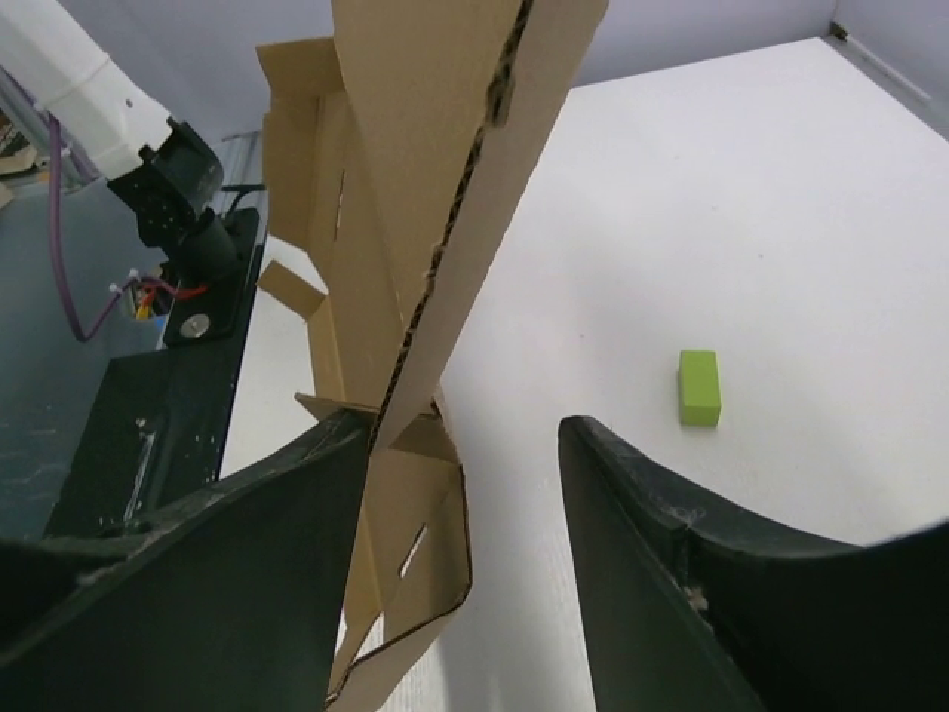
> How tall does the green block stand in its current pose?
Its top is 0.025 m up.
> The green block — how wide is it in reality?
That'd be about 0.027 m.
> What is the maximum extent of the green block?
About 0.055 m, I think.
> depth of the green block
0.394 m.
